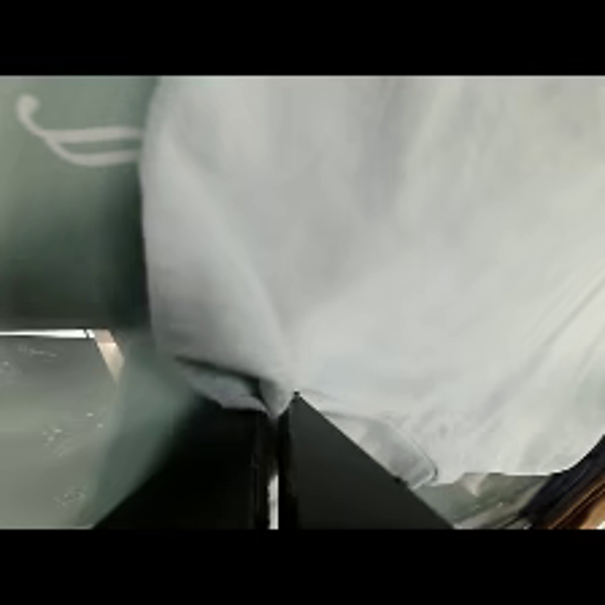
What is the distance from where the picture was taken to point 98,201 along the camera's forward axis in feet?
0.416

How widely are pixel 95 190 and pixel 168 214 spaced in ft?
0.055

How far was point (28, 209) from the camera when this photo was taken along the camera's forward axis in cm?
12.0

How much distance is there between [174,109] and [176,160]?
1.1cm

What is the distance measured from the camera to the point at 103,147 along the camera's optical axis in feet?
0.398

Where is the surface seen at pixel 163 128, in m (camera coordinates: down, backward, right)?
(-0.036, -0.125, -0.023)

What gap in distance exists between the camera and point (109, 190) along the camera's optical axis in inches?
4.99

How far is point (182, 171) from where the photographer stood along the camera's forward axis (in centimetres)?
13.4

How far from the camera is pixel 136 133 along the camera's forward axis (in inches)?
4.86

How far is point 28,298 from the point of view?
13.0 centimetres

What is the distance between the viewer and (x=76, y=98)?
114 mm

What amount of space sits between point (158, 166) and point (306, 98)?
0.038 metres

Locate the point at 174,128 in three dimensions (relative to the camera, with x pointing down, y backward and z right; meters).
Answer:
(-0.036, -0.127, -0.021)

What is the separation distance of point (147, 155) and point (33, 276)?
33mm

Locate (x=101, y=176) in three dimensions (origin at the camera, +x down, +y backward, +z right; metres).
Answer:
(-0.026, -0.124, -0.035)

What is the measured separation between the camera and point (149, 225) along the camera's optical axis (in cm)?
13.6
